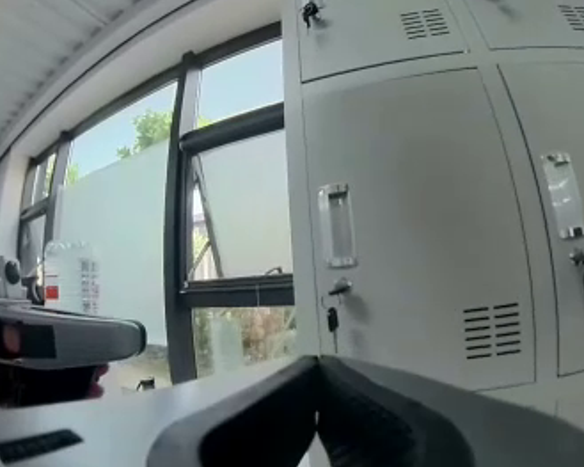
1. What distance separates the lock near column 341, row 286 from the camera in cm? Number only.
32
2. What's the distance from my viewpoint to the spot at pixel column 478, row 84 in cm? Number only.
28
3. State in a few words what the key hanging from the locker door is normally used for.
locking and unlocking the door
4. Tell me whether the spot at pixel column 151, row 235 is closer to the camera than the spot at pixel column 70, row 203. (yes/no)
yes
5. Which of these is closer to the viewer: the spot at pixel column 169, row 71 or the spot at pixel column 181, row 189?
spot at pixel column 181, row 189
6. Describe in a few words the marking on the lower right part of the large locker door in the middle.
two columns of horizontal slots
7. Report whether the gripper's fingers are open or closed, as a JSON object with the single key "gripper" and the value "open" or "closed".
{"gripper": "closed"}
